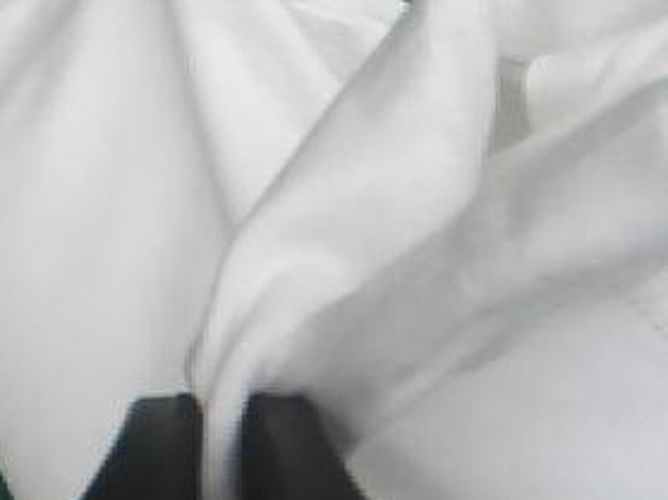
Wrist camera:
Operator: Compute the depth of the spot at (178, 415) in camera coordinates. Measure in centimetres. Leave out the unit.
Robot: 11.3
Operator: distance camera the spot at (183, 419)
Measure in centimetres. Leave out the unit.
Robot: 11.3
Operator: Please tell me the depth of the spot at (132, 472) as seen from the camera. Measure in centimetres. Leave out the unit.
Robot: 10.0
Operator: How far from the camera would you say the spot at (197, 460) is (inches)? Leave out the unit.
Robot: 4.3
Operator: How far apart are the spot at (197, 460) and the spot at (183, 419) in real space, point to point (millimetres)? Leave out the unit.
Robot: 4
